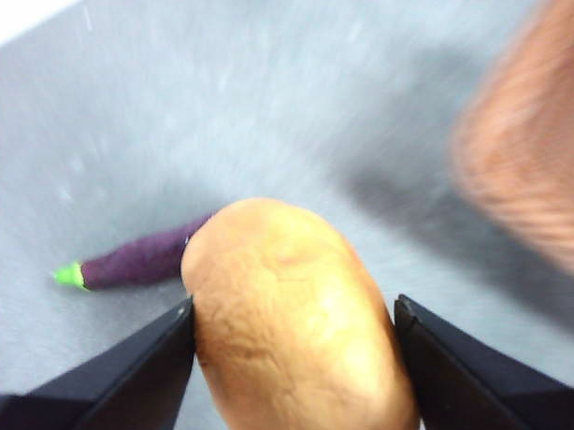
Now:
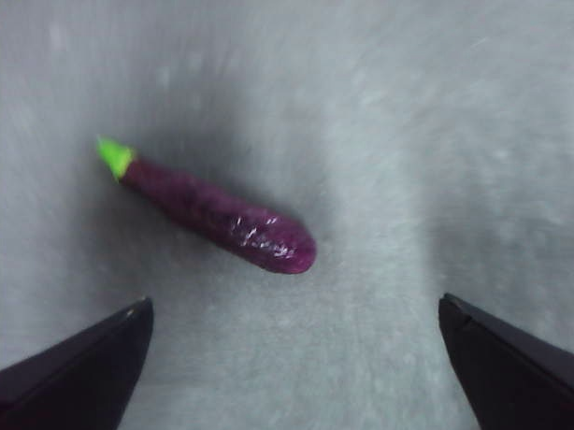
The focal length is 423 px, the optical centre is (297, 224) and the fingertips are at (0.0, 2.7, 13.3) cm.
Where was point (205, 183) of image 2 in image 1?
[146, 237]
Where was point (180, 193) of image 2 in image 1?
[132, 258]
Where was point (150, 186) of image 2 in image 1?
[107, 271]
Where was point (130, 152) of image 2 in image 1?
[78, 262]
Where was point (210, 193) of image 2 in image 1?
[151, 240]
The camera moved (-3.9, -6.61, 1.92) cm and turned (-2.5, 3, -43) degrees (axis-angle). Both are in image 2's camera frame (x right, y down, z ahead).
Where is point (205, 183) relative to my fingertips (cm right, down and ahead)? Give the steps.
Same point in image 1: (146, 237)
Lens distortion: small
Corrected for the turn = (146, 237) rotated by (2.5, -3, 43) degrees = (161, 103)
Shift in y = 103 − 183 = -80 px
Pixels from centre = 103 − 224 = -121 px
Depth = (focal length × move down − pixels from centre × move ahead) / shift = (423 × (-6.61) − (-121) × 1.92) / (-80) = (-2796.03 − (-232.32)) / (-80) = -2563.71 / (-80) = 32.0 cm
Right of the camera = (x − centre x) × depth / focal length = (205 − 297) × 32.0 / 423 = -7.0 cm
Down from the camera = (y − centre y) × depth / focal length = (183 − 224) × 32.0 / 423 = -3.1 cm
From the fingertips = (right, down, depth) − fingertips = (-7.0, -3.1, 32.0) − (0.0, 2.7, 13.3) = (-7.0, -5.8, 18.7) cm
If I closed now, would that point be between the fingertips? no
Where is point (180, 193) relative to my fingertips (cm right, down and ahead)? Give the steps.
Same point in image 1: (132, 258)
Lens distortion: small
Corrected for the turn = (132, 258) rotated by (2.5, -3, 43) degrees = (136, 109)
Shift in y = 109 − 193 = -84 px
Pixels from centre = 109 − 224 = -115 px
Depth = (focal length × move down − pixels from centre × move ahead) / shift = (423 × (-6.61) − (-115) × 1.92) / (-84) = (-2796.03 − (-220.8)) / (-84) = -2575.23 / (-84) = 30.7 cm
Right of the camera = (x − centre x) × depth / focal length = (180 − 297) × 30.7 / 423 = -8.5 cm
Down from the camera = (y − centre y) × depth / focal length = (193 − 224) × 30.7 / 423 = -2.2 cm
From the fingertips = (right, down, depth) − fingertips = (-8.5, -2.2, 30.7) − (0.0, 2.7, 13.3) = (-8.5, -4.9, 17.4) cm
If I closed now, would that point be between the fingertips? no
